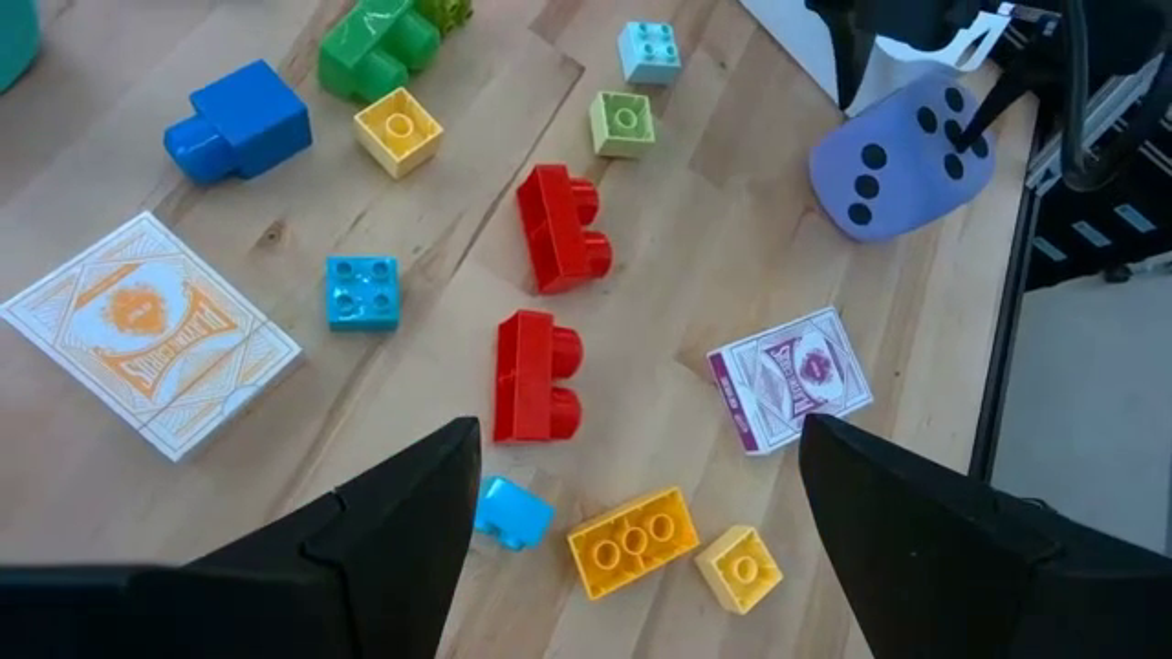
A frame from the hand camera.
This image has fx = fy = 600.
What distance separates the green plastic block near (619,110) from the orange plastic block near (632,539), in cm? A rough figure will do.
I get 24 cm.
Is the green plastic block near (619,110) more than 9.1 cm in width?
no
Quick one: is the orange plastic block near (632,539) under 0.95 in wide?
no
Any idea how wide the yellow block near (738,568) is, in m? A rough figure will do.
0.04 m or so.
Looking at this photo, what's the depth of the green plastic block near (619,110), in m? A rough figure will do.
The depth is 0.35 m.
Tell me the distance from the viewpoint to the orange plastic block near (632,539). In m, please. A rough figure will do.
Approximately 0.29 m.
